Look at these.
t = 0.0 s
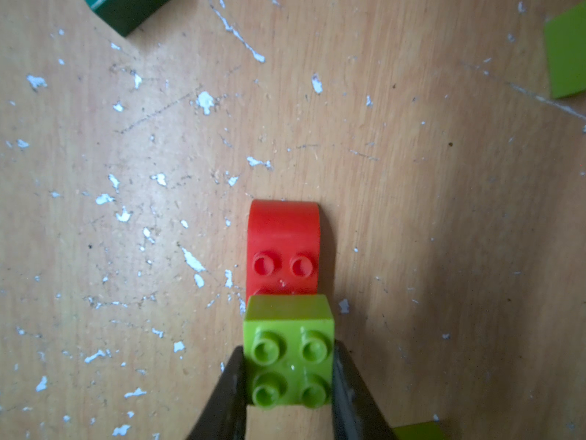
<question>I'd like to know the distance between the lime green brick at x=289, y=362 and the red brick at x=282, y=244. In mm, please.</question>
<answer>42 mm</answer>
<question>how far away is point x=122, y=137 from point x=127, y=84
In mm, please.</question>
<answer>23 mm</answer>
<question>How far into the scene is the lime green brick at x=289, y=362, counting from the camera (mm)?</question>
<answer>85 mm</answer>
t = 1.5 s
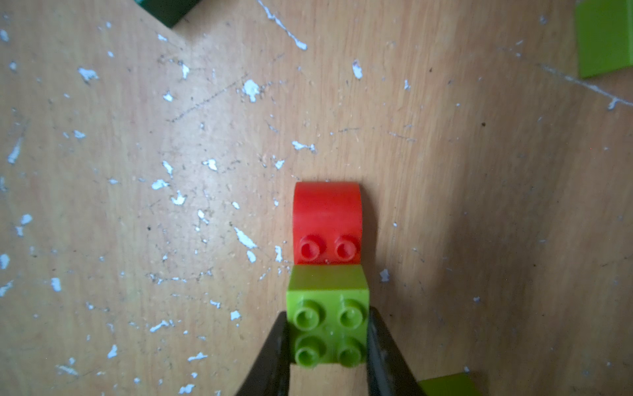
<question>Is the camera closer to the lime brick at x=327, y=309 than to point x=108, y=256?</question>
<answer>yep</answer>
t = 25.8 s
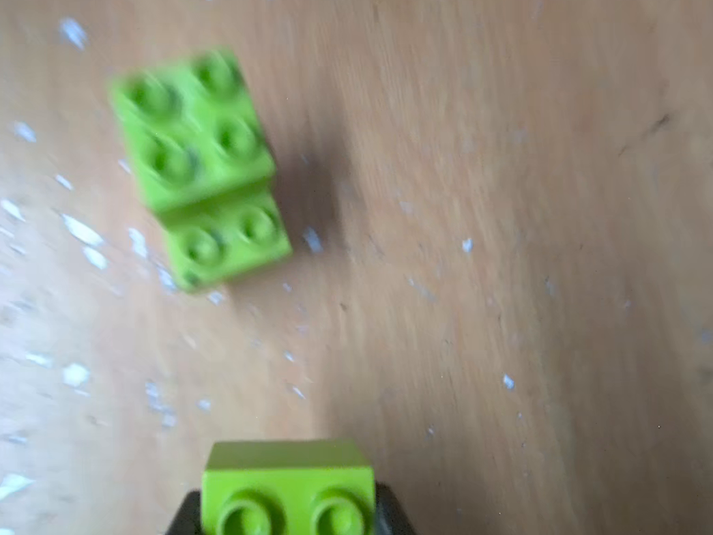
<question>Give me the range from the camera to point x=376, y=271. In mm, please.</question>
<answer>170 mm</answer>
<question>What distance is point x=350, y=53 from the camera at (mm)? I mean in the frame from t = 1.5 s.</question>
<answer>106 mm</answer>
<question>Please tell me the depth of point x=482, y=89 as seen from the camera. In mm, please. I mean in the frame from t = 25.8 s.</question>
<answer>191 mm</answer>
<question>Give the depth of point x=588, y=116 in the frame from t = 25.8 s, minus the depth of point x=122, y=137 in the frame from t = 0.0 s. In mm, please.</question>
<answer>86 mm</answer>
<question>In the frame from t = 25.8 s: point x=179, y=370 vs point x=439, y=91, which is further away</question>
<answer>point x=439, y=91</answer>
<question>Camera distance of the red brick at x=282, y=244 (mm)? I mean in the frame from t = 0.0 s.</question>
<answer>106 mm</answer>
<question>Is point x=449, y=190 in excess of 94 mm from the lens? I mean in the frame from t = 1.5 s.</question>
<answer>yep</answer>
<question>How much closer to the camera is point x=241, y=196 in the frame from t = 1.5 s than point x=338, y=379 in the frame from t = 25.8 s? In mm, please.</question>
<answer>42 mm</answer>
